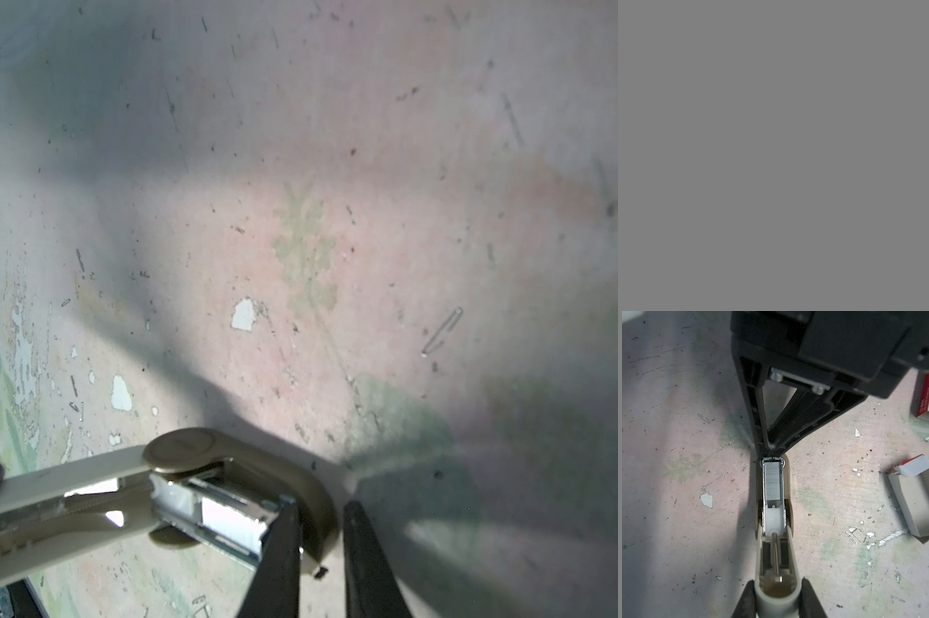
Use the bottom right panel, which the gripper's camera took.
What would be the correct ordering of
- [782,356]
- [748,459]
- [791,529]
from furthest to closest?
1. [748,459]
2. [791,529]
3. [782,356]

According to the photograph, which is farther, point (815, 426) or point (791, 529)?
point (791, 529)

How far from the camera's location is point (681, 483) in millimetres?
151

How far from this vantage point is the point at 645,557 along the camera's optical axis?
0.470 feet

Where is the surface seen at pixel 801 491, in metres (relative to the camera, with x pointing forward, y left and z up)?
(0.153, -0.022, -0.022)

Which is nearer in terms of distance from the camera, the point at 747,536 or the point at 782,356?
the point at 782,356

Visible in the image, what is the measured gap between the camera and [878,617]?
14.2 centimetres

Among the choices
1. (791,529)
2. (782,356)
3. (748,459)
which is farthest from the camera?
(748,459)

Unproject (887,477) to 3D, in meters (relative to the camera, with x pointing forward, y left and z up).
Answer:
(0.156, -0.096, -0.011)

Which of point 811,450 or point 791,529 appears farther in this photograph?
point 811,450

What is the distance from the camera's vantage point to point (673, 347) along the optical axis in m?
0.164

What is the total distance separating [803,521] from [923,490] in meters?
0.100

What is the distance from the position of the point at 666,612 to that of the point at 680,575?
30mm

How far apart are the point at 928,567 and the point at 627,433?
0.273 metres

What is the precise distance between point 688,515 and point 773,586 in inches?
3.76

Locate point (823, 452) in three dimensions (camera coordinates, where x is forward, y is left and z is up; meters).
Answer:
(0.157, -0.041, 0.008)

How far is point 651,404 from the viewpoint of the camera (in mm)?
158

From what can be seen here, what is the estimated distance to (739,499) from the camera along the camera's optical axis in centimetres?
15.1

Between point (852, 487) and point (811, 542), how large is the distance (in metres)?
0.056

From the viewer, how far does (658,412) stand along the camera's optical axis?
157 mm

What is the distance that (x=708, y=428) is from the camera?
15.7 cm

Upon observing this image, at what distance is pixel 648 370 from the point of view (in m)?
0.161

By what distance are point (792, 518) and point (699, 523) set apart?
0.076 metres
